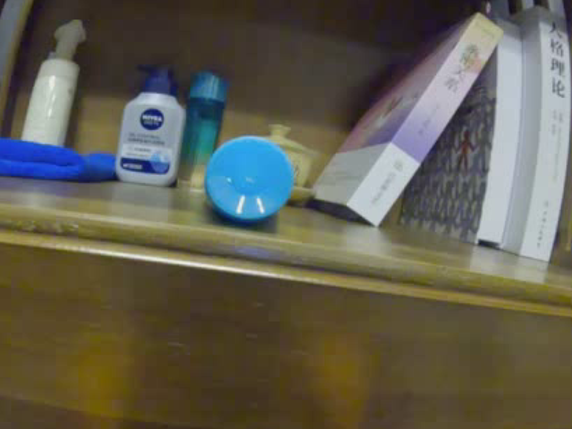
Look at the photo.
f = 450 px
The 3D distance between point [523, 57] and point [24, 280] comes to 17.1 in.
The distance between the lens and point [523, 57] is 13.9 in.
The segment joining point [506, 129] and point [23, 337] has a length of 15.1 in.
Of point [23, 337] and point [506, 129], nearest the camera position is point [23, 337].
